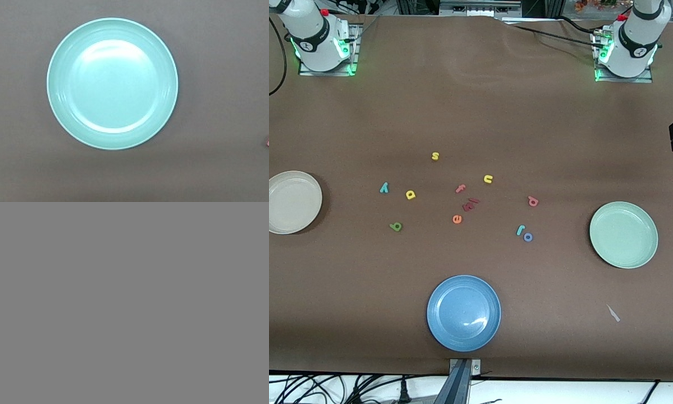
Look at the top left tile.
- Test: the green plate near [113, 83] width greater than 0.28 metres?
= no
